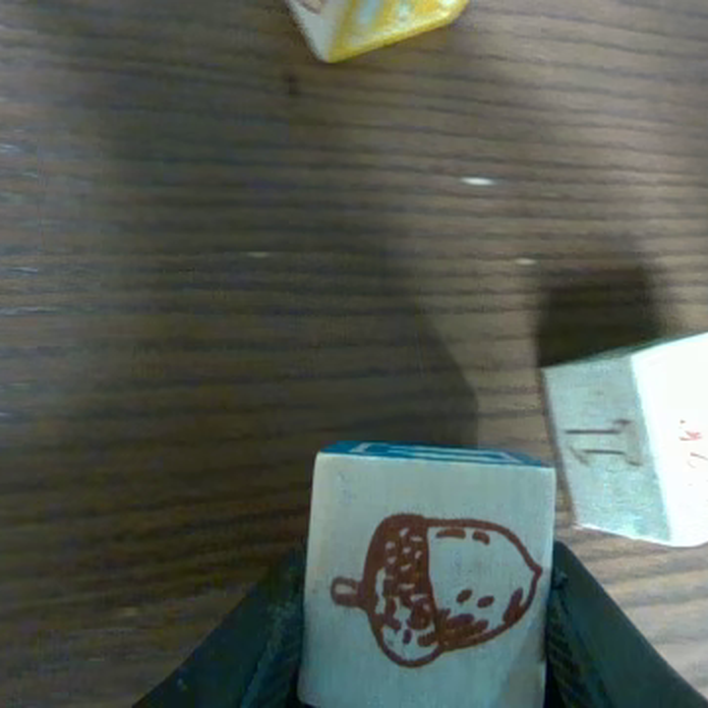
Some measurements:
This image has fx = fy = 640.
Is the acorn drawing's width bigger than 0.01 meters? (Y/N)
Y
